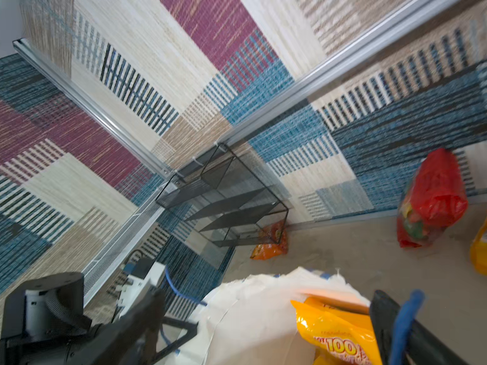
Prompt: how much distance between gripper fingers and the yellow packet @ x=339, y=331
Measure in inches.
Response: 8.2 in

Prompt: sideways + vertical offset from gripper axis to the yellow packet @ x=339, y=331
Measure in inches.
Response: 3.5 in to the right; 6.6 in down

